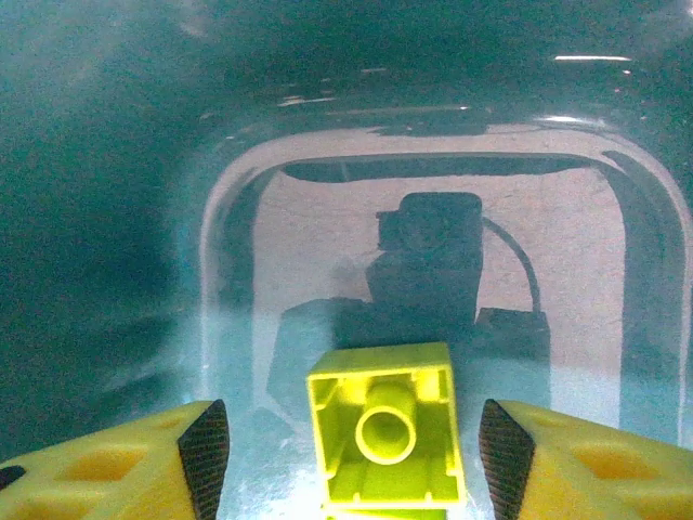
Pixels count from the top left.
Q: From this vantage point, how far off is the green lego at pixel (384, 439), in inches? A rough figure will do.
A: 4 in
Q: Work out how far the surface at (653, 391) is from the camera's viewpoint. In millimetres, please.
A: 102 mm
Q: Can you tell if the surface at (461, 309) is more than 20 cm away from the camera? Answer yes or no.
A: no
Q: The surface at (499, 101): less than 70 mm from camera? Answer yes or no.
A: no
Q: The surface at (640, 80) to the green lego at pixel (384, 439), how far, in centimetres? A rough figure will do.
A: 10 cm
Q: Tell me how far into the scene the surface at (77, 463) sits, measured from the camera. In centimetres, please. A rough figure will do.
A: 7 cm
